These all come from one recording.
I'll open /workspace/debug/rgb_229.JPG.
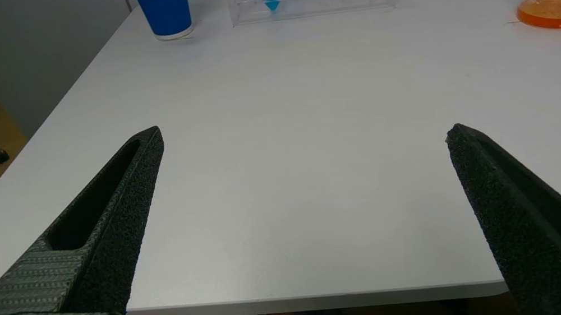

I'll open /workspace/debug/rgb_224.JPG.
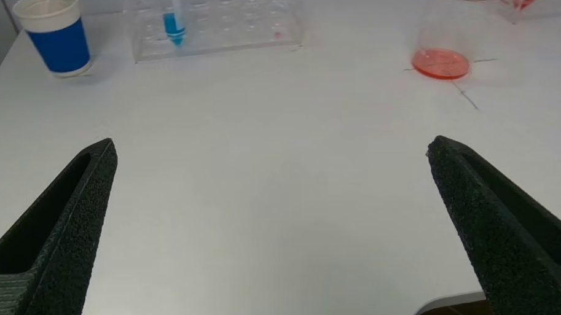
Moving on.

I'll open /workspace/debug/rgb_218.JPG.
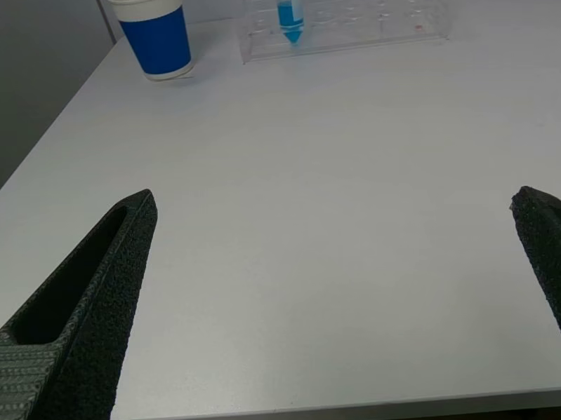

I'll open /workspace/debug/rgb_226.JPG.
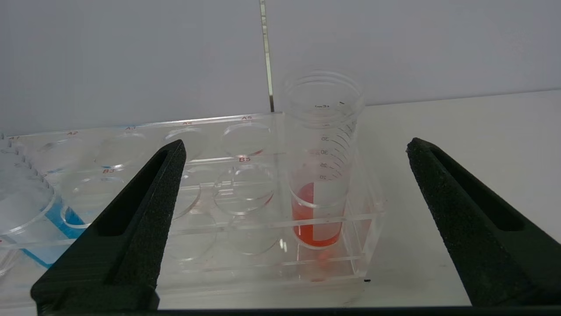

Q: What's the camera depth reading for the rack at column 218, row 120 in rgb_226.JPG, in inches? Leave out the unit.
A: 11.5
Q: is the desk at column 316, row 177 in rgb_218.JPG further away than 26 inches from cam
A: No
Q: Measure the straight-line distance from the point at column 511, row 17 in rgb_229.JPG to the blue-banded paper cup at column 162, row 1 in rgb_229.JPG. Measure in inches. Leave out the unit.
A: 17.3
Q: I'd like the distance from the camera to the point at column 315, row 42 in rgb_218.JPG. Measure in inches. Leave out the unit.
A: 20.9
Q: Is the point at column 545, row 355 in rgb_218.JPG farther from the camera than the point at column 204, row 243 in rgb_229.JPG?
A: No
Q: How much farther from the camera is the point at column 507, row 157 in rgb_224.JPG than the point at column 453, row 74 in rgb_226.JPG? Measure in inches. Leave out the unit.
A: 4.9
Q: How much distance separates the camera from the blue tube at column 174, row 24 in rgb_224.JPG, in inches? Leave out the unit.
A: 20.6
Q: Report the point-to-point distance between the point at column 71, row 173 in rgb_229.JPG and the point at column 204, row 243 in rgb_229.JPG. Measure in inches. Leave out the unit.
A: 6.4
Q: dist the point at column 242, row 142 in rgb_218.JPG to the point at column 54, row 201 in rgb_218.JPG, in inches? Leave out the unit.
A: 6.4
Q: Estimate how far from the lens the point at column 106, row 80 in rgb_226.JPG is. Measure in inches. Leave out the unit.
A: 10.6
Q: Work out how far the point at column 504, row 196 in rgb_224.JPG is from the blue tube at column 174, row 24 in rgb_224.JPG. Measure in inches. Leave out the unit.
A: 20.0
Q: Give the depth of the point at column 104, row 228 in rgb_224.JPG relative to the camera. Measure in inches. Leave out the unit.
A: 13.5
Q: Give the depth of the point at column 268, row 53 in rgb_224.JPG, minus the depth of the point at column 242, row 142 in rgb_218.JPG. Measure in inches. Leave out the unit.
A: 5.7
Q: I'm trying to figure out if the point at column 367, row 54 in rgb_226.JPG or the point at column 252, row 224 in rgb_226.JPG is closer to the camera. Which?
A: point at column 252, row 224 in rgb_226.JPG
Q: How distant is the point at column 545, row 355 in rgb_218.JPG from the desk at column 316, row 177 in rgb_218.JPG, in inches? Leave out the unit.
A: 7.6
